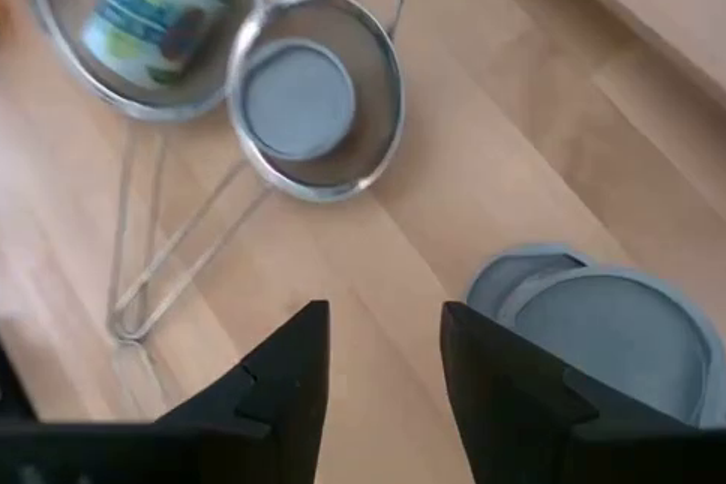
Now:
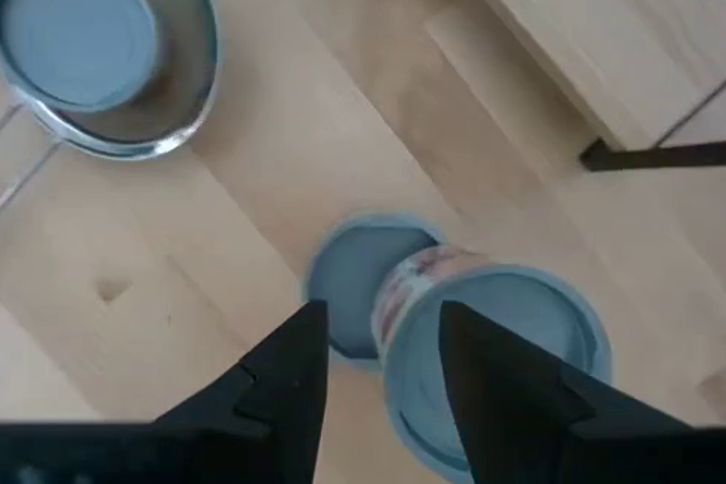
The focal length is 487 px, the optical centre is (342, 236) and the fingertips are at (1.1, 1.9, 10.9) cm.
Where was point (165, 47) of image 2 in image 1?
[359, 110]
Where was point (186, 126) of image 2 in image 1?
[370, 172]
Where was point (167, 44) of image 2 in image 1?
[360, 107]
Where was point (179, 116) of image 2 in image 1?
[363, 166]
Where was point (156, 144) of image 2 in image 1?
[344, 188]
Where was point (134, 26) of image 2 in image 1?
[338, 95]
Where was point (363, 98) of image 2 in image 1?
[530, 146]
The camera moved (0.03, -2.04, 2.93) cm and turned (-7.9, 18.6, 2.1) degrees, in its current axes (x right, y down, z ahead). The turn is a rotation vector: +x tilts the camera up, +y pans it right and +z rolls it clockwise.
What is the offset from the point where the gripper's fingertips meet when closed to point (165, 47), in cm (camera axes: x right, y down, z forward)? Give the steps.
Match in image 1: (359, 110)
Lens distortion: small
With the camera's turn undone = (359, 110) rotated by (7.9, -18.6, -2.1) degrees = (187, 29)
Disparity in x = 187 - 165 = 22 px
Pixels from centre = 187 - 342 = -155 px
Depth = (focal length * move right - pixels from centre * move ahead) / disparity = (487 * 0.03 - (-155) * 2.93) / 22 = (14.61 - (-454.15)) / 22 = 468.76 / 22 = 21.3 cm
Right of the camera = (x - centre x) * depth / focal length = (165 - 342) * 21.3 / 487 = -7.7 cm
Down from the camera = (y - centre y) * depth / focal length = (47 - 236) * 21.3 / 487 = -8.3 cm
Offset = (right, down, depth) - fingertips = (-7.7, -8.3, 21.3) - (1.1, 1.9, 10.9) = (-8.8, -10.2, 10.4) cm
Between the fingers? no
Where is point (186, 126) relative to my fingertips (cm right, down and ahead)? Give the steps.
Match in image 1: (370, 172)
Lens distortion: small
With the camera's turn undone = (370, 172) rotated by (7.9, -18.6, -2.1) degrees = (203, 100)
Disparity in y = 100 - 126 = -26 px
Pixels from centre = 100 - 236 = -136 px
Depth = (focal length * move down - pixels from centre * move ahead) / disparity = (487 * (-2.04) - (-136) * 2.93) / (-26) = (-993.48 - (-398.48)) / (-26) = -595 / (-26) = 22.9 cm
Right of the camera = (x - centre x) * depth / focal length = (186 - 342) * 22.9 / 487 = -7.3 cm
Down from the camera = (y - centre y) * depth / focal length = (126 - 236) * 22.9 / 487 = -5.2 cm
Offset = (right, down, depth) - fingertips = (-7.3, -5.2, 22.9) - (1.1, 1.9, 10.9) = (-8.4, -7.1, 12.0) cm
Between the fingers? no
